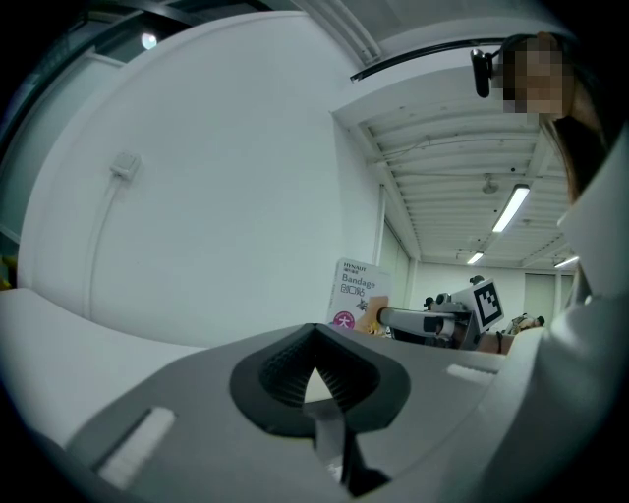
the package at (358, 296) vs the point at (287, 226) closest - The package at (358, 296).
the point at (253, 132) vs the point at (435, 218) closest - The point at (253, 132).
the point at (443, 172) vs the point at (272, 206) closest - The point at (272, 206).
